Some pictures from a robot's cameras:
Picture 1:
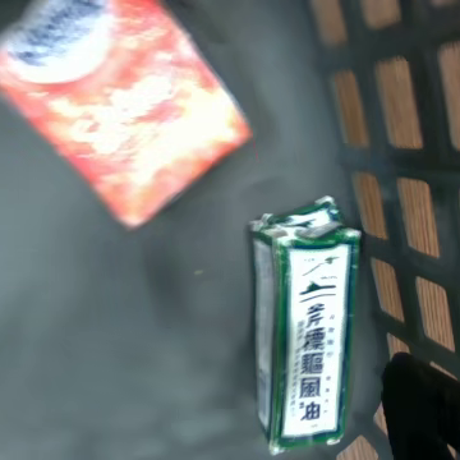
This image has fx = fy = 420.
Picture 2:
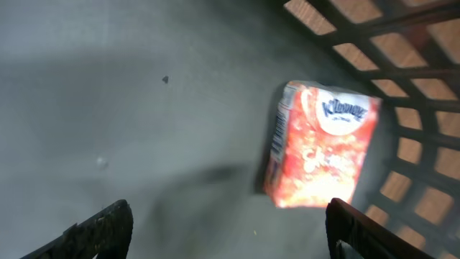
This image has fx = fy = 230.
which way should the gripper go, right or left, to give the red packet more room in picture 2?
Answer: Left.
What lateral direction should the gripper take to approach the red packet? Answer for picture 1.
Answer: Left.
